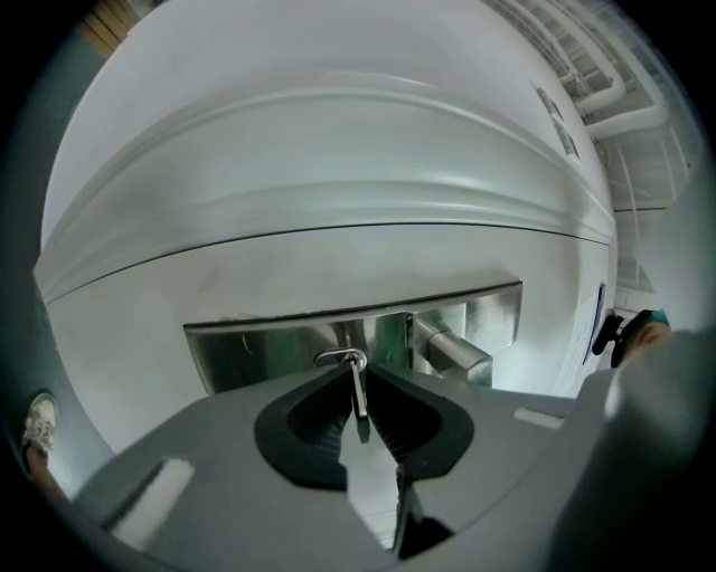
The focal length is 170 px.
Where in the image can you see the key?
(360, 409)

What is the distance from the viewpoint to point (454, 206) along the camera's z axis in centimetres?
15.6

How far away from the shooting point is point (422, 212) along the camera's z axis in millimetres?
151

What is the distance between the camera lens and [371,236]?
144mm

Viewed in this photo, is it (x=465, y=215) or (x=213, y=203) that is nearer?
(x=213, y=203)

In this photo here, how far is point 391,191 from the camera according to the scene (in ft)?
0.467

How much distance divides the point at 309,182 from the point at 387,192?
70mm

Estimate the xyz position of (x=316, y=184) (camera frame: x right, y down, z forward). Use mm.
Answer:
(-36, -86, 130)

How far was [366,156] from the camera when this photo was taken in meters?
0.129

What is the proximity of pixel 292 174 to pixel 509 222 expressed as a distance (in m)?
0.267

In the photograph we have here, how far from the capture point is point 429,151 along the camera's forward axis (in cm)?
13.5

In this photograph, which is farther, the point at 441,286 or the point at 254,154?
the point at 441,286

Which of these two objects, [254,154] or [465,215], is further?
[465,215]

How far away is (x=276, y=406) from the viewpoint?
0.186 ft

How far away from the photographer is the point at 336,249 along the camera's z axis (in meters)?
0.139

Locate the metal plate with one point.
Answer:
[252, 355]

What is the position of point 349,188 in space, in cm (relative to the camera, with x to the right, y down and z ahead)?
(-0.7, -8.6, 13.7)

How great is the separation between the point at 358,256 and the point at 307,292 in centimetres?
5.4

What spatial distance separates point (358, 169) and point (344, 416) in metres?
0.190
